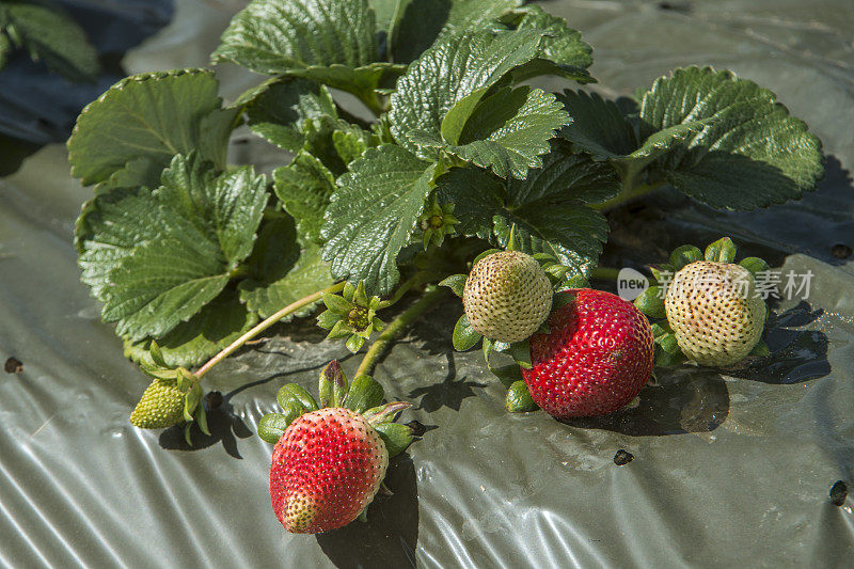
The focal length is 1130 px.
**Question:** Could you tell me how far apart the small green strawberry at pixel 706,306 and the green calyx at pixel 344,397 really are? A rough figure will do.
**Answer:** 98 mm

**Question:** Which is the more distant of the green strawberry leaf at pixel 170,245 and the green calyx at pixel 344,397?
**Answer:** the green strawberry leaf

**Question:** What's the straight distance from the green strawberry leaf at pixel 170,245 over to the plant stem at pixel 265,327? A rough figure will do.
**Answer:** 47 mm

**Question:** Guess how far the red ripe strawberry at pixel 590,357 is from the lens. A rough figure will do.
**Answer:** 288 mm

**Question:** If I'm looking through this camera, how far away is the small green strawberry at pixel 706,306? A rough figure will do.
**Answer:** 293 mm

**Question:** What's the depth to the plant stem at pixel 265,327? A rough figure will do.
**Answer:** 334 mm

